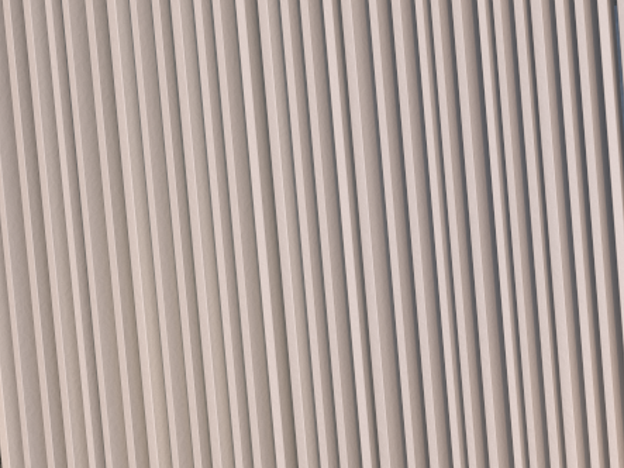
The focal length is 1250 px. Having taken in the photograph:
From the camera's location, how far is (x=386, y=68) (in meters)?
1.73

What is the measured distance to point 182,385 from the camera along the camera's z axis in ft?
5.77

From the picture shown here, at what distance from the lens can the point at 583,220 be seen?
5.61ft

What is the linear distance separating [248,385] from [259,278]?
0.50ft

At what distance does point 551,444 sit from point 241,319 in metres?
0.46

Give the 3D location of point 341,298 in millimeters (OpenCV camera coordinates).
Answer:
(42, 90, 1741)

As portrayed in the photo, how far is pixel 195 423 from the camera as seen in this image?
1738 mm

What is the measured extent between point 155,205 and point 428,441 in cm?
50

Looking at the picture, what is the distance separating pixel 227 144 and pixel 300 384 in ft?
1.13

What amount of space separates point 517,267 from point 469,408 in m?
0.20

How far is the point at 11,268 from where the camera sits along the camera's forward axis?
1.76 meters

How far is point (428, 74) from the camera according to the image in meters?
1.71

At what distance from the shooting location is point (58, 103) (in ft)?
5.75

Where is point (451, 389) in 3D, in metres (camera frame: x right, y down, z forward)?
(0.19, 0.21, 1.71)

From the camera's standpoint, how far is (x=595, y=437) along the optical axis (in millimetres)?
1695

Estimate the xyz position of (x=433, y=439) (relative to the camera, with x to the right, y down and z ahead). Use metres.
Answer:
(0.17, 0.28, 1.71)

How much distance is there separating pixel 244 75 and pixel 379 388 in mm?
469

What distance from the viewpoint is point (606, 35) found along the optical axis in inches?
66.7
